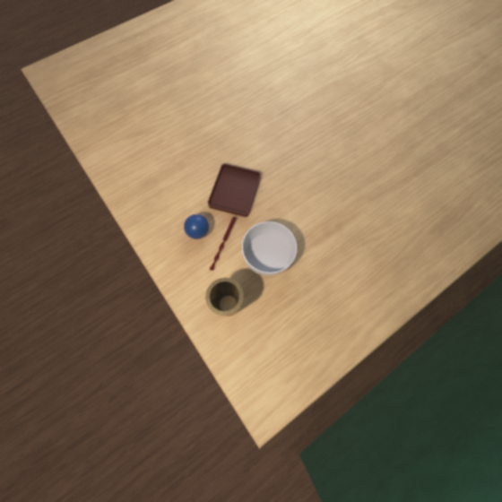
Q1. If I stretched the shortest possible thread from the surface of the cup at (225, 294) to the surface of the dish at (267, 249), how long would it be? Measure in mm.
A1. 37

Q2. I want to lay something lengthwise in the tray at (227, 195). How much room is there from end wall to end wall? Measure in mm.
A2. 78

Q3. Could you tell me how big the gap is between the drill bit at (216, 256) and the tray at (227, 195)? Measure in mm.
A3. 6

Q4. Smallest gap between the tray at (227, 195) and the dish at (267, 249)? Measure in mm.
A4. 34

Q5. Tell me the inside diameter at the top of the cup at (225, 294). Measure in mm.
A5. 37

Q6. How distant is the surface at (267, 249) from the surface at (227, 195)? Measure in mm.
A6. 114

